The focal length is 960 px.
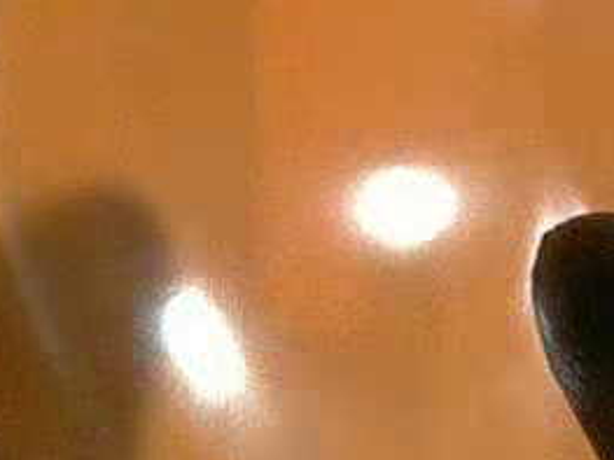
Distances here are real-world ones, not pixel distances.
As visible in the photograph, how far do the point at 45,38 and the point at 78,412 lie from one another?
4.0 cm

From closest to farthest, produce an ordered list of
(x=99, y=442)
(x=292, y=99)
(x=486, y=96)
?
(x=99, y=442)
(x=292, y=99)
(x=486, y=96)

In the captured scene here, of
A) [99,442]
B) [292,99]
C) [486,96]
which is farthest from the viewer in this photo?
[486,96]

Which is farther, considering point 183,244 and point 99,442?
point 183,244

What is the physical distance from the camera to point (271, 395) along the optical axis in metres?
0.12

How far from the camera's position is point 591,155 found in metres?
0.19

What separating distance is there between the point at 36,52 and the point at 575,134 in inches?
4.76

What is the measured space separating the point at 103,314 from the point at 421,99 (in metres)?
0.08

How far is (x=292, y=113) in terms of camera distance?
13.3 cm

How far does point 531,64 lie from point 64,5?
0.350ft

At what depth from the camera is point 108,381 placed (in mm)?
95

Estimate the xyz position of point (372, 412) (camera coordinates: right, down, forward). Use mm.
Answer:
(8, 24, 130)

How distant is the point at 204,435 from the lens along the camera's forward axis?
0.350 feet

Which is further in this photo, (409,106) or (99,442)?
(409,106)

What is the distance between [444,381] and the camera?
0.465 ft

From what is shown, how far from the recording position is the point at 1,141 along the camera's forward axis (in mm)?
90

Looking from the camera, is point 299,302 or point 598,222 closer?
point 598,222

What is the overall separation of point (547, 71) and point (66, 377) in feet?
0.42

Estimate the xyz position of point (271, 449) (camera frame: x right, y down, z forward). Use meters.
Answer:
(-0.005, 0.026, 0.115)

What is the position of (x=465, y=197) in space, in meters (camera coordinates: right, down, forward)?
(0.025, -0.005, 0.161)

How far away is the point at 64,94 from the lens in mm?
100

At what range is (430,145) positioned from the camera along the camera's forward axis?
0.16m
